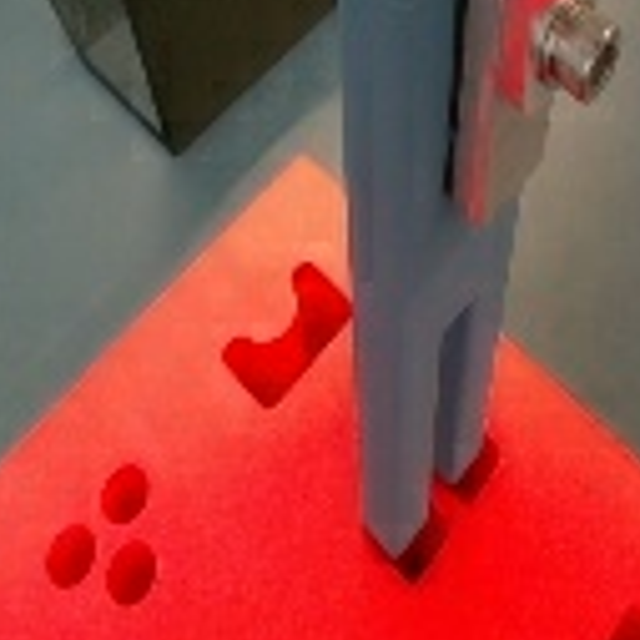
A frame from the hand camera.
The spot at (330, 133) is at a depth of 0.378 m.
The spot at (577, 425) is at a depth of 0.242 m.
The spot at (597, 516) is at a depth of 0.229 m.
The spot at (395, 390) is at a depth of 0.185 m.
